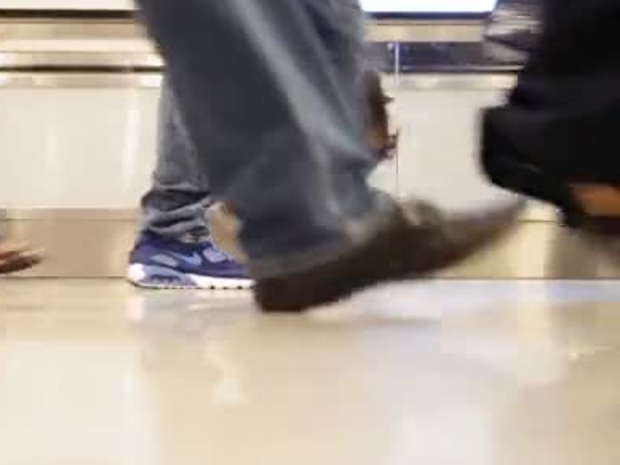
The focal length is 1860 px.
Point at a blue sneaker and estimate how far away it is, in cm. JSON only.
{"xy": [184, 266], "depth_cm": 367.3}
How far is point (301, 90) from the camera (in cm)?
243.7
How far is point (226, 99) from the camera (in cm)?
241.5
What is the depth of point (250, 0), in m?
2.424
